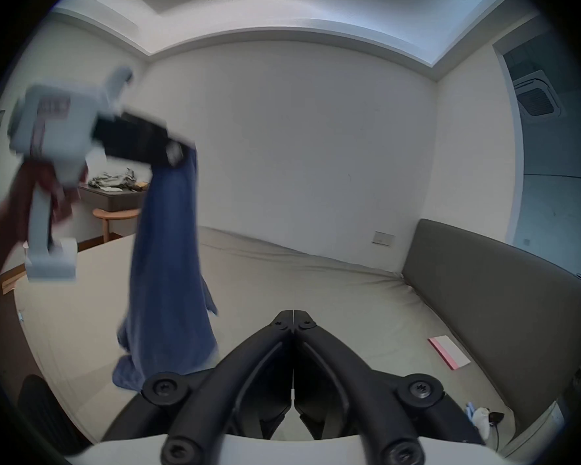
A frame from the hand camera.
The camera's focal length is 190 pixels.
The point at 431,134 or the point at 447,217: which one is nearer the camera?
The point at 447,217.

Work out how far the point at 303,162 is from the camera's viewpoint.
About 1.32 metres.

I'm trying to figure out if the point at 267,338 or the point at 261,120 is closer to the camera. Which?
The point at 267,338.

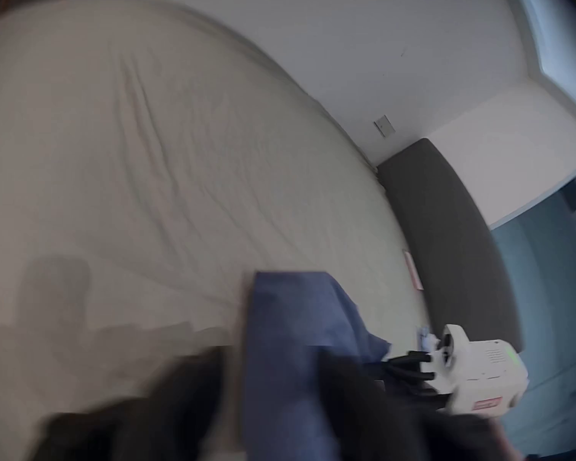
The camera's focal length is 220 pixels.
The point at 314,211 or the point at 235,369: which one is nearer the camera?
The point at 235,369.

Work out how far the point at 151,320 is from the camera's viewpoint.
About 0.10 metres.

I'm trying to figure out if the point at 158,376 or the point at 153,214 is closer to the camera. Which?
The point at 158,376.

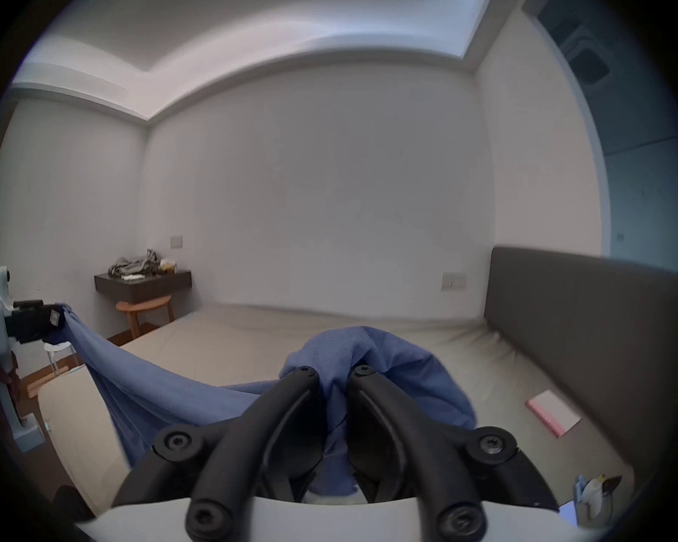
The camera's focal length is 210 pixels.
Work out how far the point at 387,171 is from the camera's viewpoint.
About 1.22 metres.

